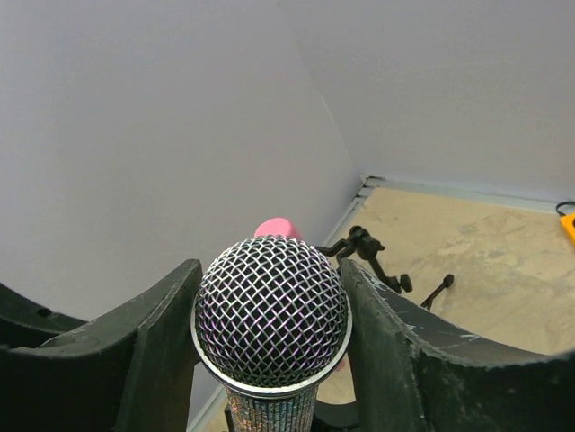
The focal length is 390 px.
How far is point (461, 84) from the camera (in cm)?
55.2
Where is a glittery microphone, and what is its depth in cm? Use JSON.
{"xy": [272, 323], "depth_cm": 10.8}
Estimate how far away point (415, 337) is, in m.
0.08
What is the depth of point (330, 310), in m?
0.12
